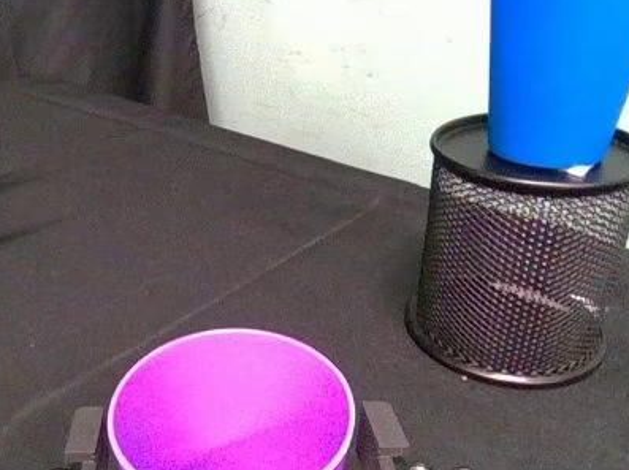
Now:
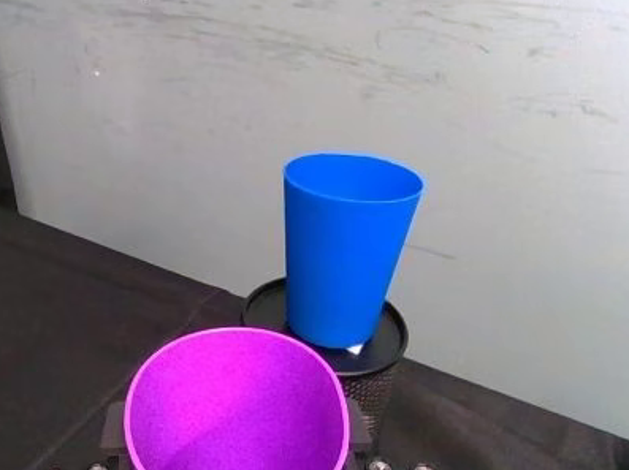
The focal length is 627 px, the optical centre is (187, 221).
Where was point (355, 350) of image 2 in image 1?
[578, 172]
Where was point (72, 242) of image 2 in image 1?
[251, 143]
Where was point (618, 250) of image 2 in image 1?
out of view
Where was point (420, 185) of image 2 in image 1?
out of view
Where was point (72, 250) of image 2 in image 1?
[251, 148]
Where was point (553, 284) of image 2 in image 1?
out of view
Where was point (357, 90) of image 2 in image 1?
out of view
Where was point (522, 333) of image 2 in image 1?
out of view
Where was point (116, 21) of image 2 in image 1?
out of view
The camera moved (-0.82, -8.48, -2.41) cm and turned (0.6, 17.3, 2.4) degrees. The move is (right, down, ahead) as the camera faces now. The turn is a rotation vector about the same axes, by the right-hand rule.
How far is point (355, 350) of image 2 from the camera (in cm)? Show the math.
In image 1: (578, 172)
Lens distortion: small
Without the rotation = (578, 172) rotated by (-0.6, -17.3, -2.4) degrees = (349, 174)
Parallax in y = 174 - 350 = -176 px
Pixels from centre = 174 - 221 = -47 px
Depth = (focal length × move down - pixels from centre × move ahead) / parallax = (627 × (-8.48) - (-47) × (-2.41)) / (-176) = (-5316.96 - 113.27) / (-176) = -5430.23 / (-176) = 30.9 cm
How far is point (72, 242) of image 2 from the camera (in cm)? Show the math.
In image 1: (251, 143)
Lens distortion: small
Without the rotation = (251, 143) rotated by (-0.6, -17.3, -2.4) degrees = (57, 150)
Parallax in y = 150 - 242 = -92 px
Pixels from centre = 150 - 221 = -71 px
Depth = (focal length × move down - pixels from centre × move ahead) / parallax = (627 × (-8.48) - (-71) × (-2.41)) / (-92) = (-5316.96 - 171.11) / (-92) = -5488.07 / (-92) = 59.7 cm
